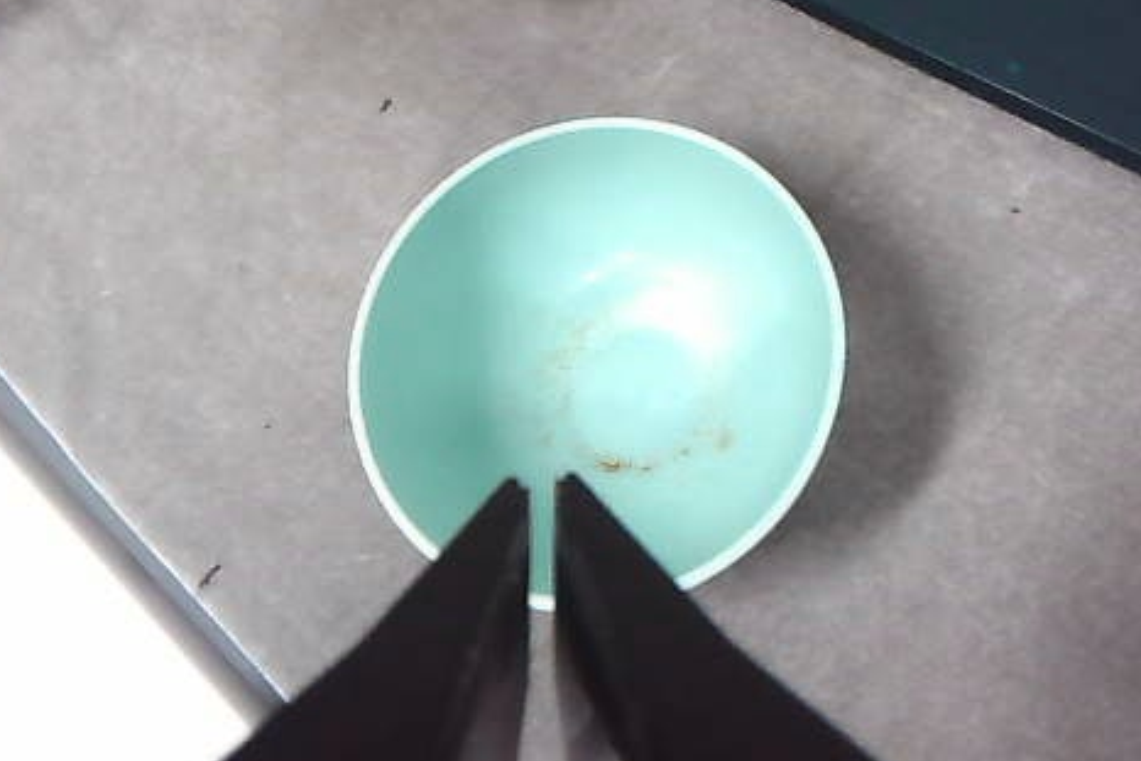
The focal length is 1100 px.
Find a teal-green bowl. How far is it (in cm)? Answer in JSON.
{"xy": [606, 307], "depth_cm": 31.9}
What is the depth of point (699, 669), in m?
0.081
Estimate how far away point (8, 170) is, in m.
0.413
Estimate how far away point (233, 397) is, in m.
0.347
